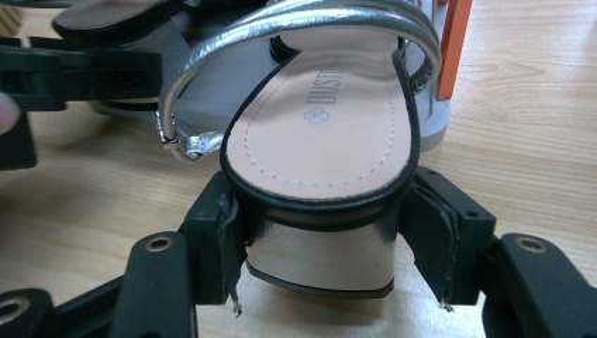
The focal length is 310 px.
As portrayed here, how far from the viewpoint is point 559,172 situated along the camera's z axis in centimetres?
14.4

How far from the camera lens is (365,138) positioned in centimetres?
7.3

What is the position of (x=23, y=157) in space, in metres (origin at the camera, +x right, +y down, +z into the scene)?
(-0.118, -0.005, 0.130)

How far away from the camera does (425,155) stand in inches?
6.20

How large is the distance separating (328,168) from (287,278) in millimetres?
39

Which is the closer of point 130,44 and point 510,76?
point 130,44

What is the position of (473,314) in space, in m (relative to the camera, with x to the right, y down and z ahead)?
(0.064, 0.053, 0.111)

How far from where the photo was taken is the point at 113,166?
17.6cm

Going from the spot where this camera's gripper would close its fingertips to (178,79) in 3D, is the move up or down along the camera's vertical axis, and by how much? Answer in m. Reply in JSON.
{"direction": "up", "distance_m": 0.032}

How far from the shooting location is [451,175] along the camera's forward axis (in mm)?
149

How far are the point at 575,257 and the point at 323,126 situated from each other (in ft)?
0.40

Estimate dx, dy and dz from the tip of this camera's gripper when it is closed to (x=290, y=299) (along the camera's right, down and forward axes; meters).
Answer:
(-0.012, 0.046, 0.010)

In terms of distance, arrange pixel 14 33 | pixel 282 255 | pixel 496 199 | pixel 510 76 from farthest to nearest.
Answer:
pixel 14 33
pixel 510 76
pixel 496 199
pixel 282 255

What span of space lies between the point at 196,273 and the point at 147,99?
0.14 m

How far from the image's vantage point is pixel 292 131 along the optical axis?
0.08 metres

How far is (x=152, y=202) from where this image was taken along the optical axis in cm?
15.8

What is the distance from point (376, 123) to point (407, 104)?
0.042ft

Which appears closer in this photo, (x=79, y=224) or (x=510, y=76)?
(x=79, y=224)

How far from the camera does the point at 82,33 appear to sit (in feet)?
0.49

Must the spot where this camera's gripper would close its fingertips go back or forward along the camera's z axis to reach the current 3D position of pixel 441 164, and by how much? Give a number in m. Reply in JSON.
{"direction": "forward", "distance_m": 0.041}

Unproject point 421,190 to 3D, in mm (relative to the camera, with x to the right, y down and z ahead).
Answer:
(32, 6, 80)

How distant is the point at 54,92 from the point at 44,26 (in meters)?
0.25

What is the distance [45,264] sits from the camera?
0.467 ft

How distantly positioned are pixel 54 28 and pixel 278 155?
164 mm

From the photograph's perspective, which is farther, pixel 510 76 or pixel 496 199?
pixel 510 76

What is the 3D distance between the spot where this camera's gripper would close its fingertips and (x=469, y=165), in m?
0.09

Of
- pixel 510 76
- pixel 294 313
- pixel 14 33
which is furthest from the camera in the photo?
pixel 14 33
